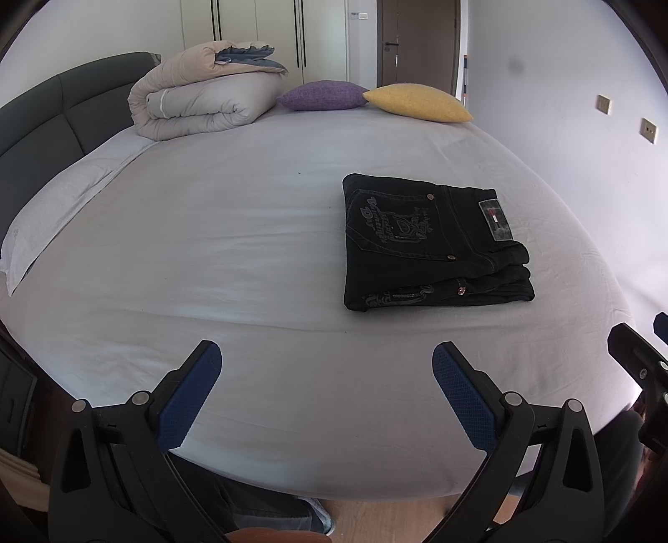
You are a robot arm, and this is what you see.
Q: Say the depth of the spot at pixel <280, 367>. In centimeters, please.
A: It's about 18 centimeters away.
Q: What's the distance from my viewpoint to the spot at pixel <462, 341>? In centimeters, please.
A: About 19 centimeters from the camera.
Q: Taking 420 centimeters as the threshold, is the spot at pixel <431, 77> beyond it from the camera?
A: no
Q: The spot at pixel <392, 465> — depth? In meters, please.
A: Estimated at 0.13 meters.
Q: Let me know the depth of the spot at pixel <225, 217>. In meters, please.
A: Looks like 0.34 meters.
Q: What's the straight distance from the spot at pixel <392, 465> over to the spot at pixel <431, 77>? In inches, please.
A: roughly 142 inches
